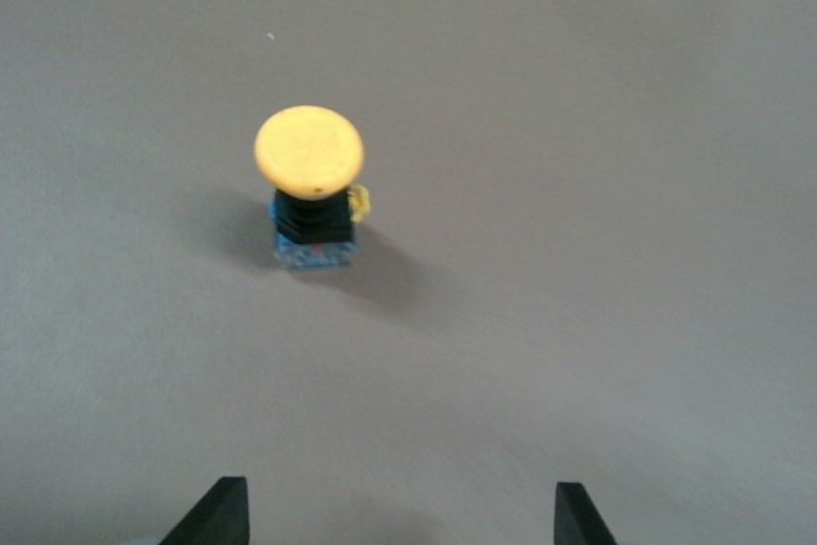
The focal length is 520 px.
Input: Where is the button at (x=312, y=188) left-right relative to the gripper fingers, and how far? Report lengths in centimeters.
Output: My estimate is 3.2 cm to the left.
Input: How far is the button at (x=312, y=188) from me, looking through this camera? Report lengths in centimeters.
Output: 18.0 cm or so.
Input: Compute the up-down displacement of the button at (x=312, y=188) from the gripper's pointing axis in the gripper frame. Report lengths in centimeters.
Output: You need 10.4 cm up.
